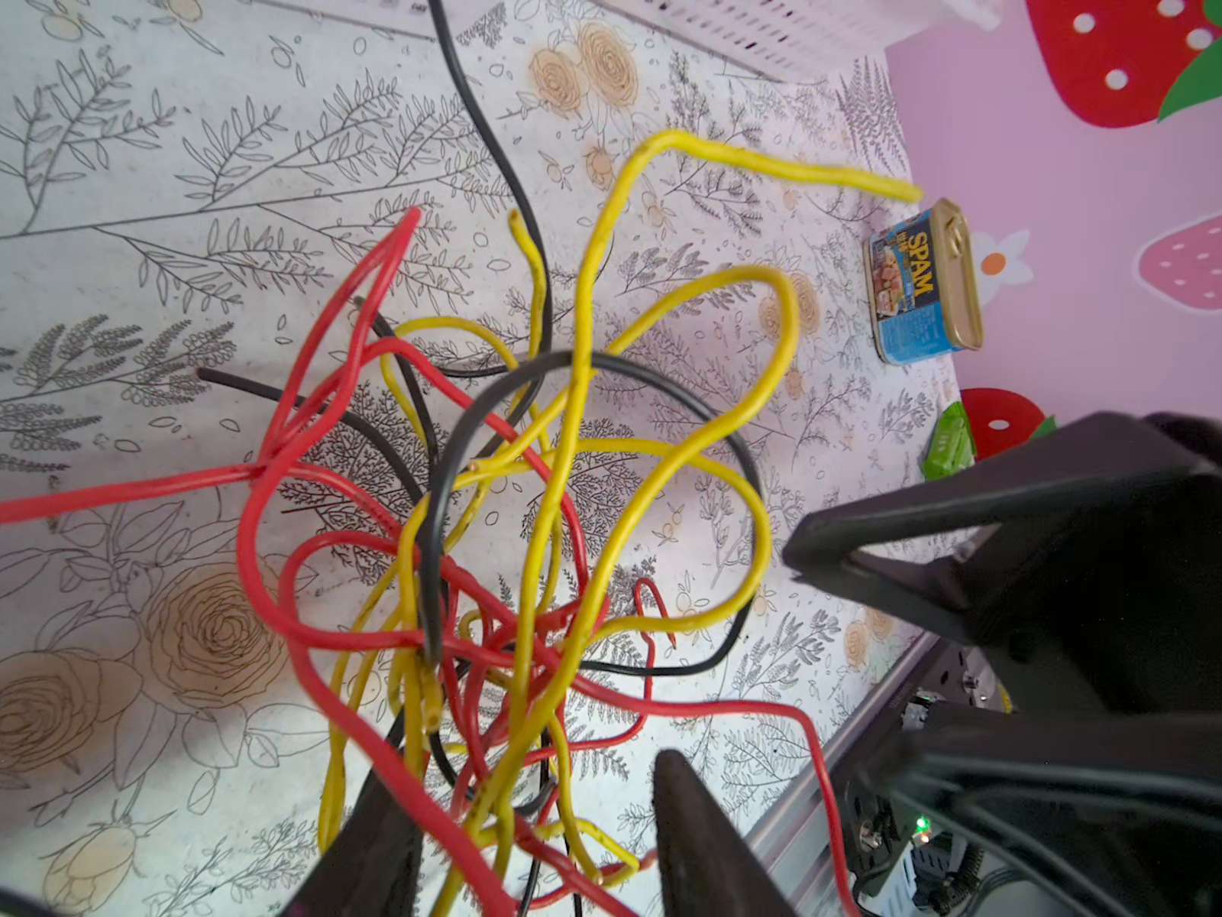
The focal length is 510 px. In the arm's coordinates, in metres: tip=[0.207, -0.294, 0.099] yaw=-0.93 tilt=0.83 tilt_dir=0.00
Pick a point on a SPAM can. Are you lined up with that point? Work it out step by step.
SPAM can: pixel (920, 259)
Where the gripper would land if it went straight down: (535, 778)
Offset right in the picture ≈ 0.355 m
Offset up in the picture ≈ 0.240 m
Picture right, in the arm's axes = (cos(yaw), sin(yaw)) = (cos(-0.93), sin(-0.93)) = (0.598, -0.802)
Picture up, in the arm's axes = (-sin(yaw), cos(yaw)) = (0.802, 0.598)
Move = offset right * picture right + offset up * picture up = 0.355 * (0.598, -0.802) + 0.240 * (0.802, 0.598) = (0.405, -0.141) m
New position = tip + move = (0.207, -0.294) + (0.405, -0.141) = (0.612, -0.435) m
Length of the move = sqrt(0.405^2 + (-0.141)^2) = 0.429 m
Lined up (within 0.02 m)? 0.429 >= 0.02, so no
